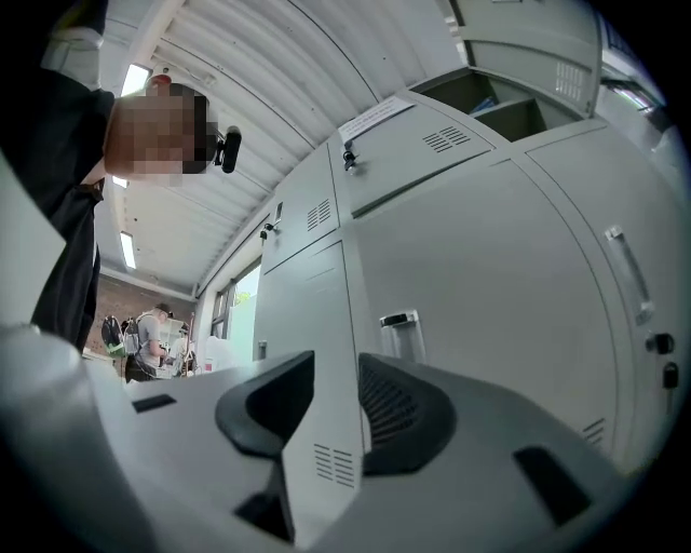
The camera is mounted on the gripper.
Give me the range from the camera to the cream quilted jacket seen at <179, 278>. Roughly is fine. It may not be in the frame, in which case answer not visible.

not visible

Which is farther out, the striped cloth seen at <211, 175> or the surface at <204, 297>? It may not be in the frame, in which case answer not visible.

not visible

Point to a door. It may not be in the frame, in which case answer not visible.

<475, 259>

